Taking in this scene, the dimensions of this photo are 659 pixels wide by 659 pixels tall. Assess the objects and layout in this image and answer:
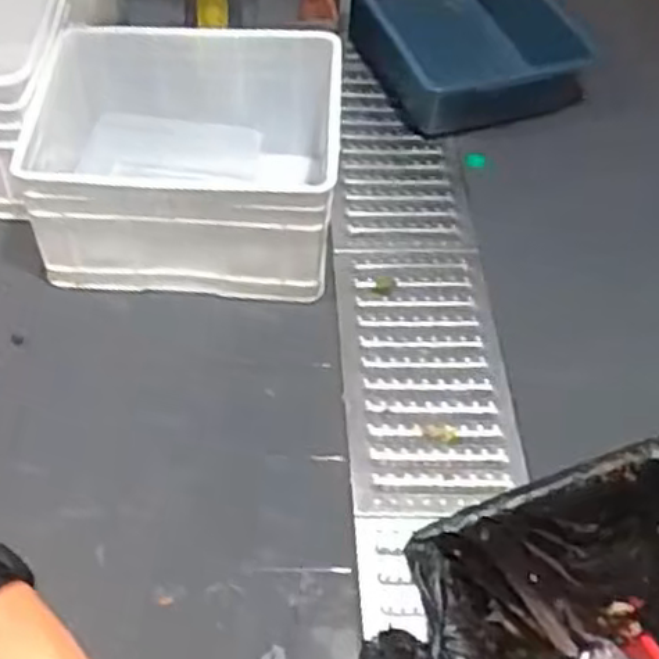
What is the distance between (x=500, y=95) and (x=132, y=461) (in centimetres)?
120.1

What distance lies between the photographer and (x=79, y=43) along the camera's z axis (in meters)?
1.87

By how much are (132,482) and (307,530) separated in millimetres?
327

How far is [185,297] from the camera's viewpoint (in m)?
1.83

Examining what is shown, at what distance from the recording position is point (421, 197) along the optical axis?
2.07 m

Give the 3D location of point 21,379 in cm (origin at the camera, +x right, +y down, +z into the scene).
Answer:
(-61.6, 10.2, 173.8)

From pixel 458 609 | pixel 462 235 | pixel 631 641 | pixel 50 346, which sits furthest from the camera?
pixel 462 235

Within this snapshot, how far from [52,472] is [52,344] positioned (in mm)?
289

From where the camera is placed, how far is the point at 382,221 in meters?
2.02

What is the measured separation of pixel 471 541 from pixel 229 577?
666mm

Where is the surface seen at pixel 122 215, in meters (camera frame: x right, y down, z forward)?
(-0.382, -0.210, 1.617)

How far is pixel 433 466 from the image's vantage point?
164.6 cm

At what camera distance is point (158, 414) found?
1.71 metres

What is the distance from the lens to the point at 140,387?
1.73 meters

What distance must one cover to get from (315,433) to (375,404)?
13.0 cm

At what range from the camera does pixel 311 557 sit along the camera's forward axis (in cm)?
152.2

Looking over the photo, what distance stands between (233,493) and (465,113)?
1083 mm

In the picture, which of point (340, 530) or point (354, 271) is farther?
point (354, 271)

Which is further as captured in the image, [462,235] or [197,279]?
[462,235]

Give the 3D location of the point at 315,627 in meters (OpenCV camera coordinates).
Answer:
(-0.028, 0.465, 1.450)

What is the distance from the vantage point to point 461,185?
81.60 inches

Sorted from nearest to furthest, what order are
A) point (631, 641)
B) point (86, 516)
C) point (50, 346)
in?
point (631, 641) → point (86, 516) → point (50, 346)

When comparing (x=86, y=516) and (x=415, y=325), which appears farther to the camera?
(x=415, y=325)
